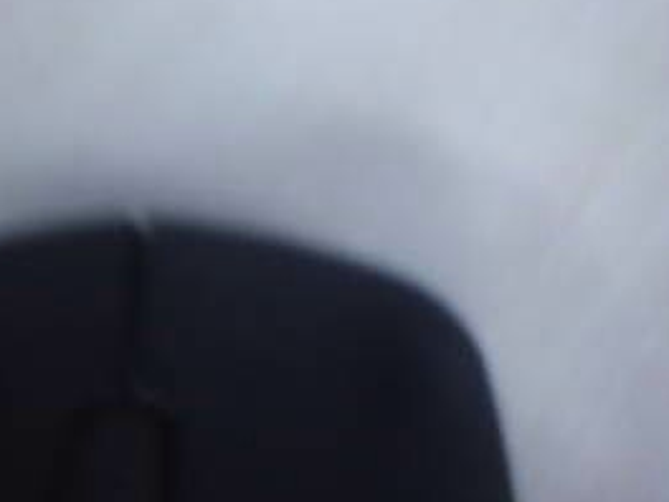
Measured from the camera, the spot at (236, 102) is 0.107m away.
Measured from the camera, the spot at (462, 87) is 0.108m away.
Measured from the camera, the spot at (176, 305) is 0.101m away.
Measured from the camera, the spot at (619, 41) is 0.108m away.
Measured from the camera, the spot at (525, 447) is 0.110m away.
Measured from the camera, the spot at (548, 254) is 0.109m away.
